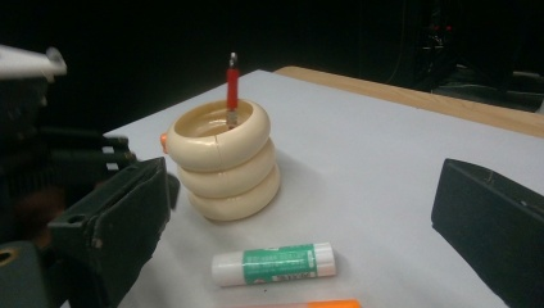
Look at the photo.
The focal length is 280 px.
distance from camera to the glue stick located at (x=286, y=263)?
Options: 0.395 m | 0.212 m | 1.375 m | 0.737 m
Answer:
0.212 m
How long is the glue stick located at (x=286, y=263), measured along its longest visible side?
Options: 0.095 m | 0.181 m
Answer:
0.095 m
